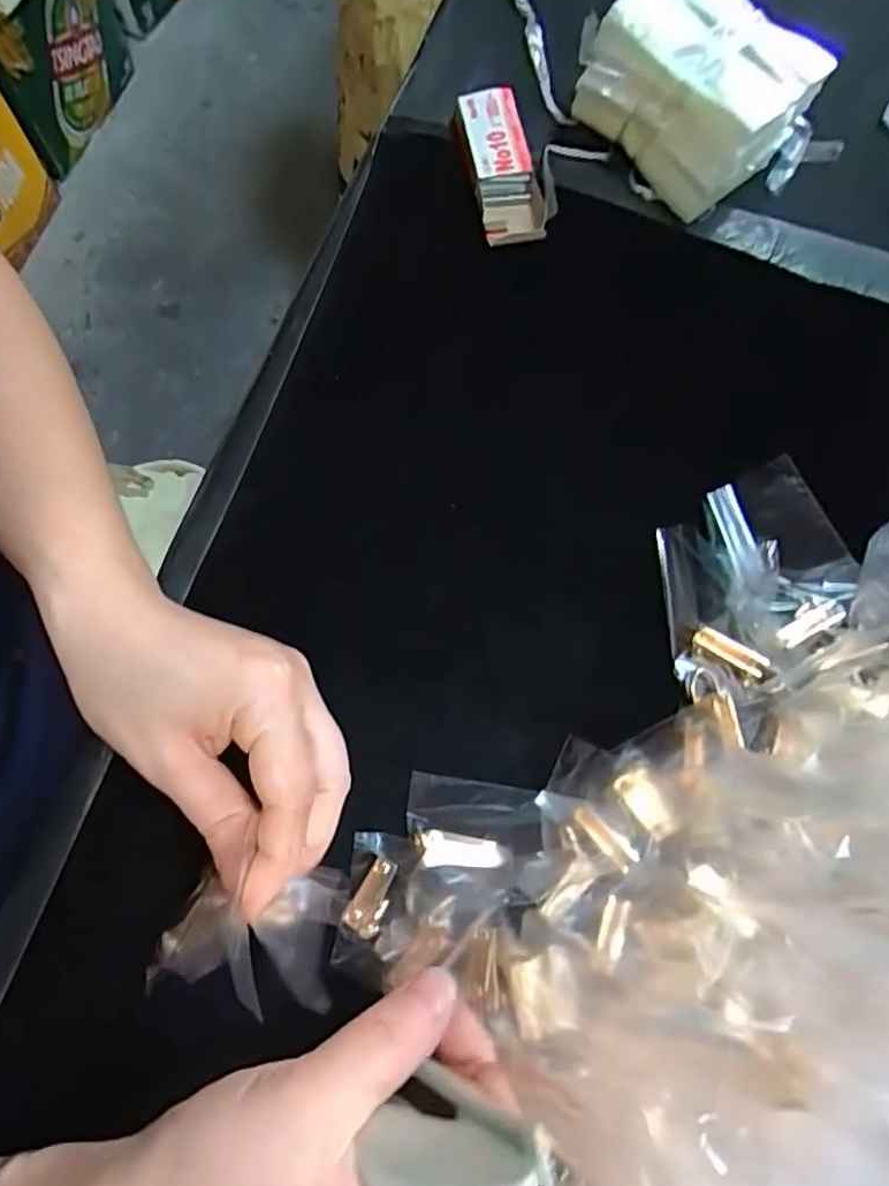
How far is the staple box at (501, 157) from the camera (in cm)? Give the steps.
Opposite edges: (483, 89), (522, 243)
Physical span ≈ 8.3 cm
Span in pixels = √((522 − 483)² + (243 − 89)²) = 159 px
Focal length ≈ 640 px
Depth = focal length × physical span ÷ span in pixels = 640 × 8.3 ÷ 159 = 33.4 cm
